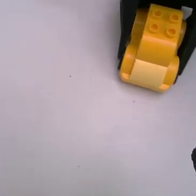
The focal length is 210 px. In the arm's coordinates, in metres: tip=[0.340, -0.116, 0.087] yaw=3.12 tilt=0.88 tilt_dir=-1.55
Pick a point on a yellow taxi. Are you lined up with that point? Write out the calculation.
Yellow taxi: pixel (158, 43)
Spot straight below the gripper: (99, 160)
Gap right in the picture ≈ 0.058 m
Gap up in the picture ≈ 0.097 m
Picture right, in the arm's axes = (cos(yaw), sin(yaw)) = (cos(3.12), sin(3.12)) = (-1.000, 0.022)
Picture up, in the arm's axes = (-sin(yaw), cos(yaw)) = (-0.022, -1.000)
Move = gap right * picture right + gap up * picture up = 0.058 * (-1.000, 0.022) + 0.097 * (-0.022, -1.000) = (-0.060, -0.096) m
New position = tip + move = (0.340, -0.116) + (-0.060, -0.096) = (0.280, -0.212) m
Length of the move = sqrt((-0.060)^2 + (-0.096)^2) = 0.113 m
Lined up (within 0.02 m)? 0.113 >= 0.02, so no
